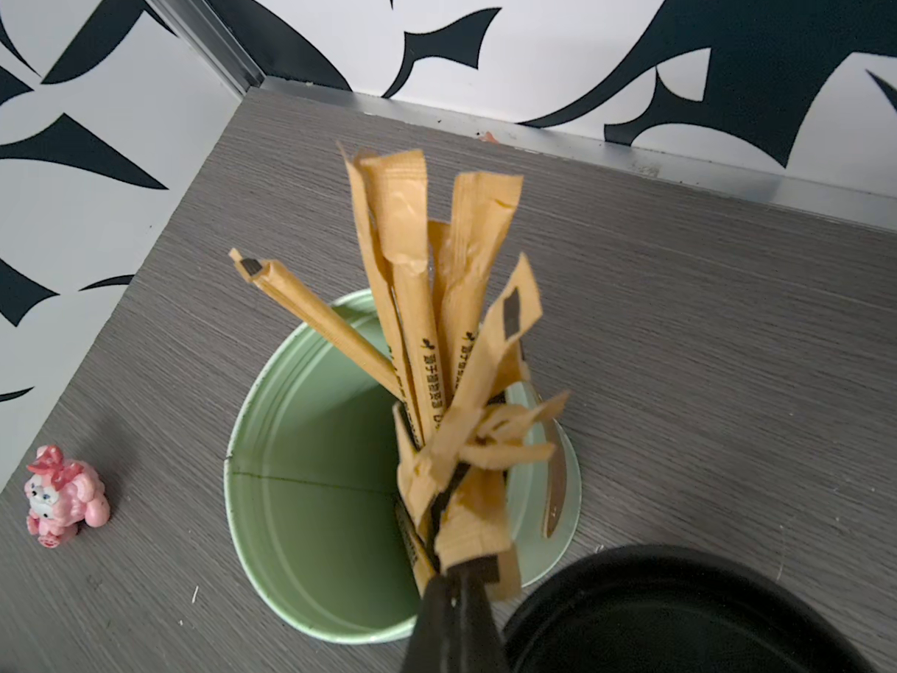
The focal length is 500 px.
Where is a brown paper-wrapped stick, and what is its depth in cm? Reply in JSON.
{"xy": [483, 191], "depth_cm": 12.3}
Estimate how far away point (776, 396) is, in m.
0.268
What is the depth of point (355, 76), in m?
0.473
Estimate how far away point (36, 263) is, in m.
0.466
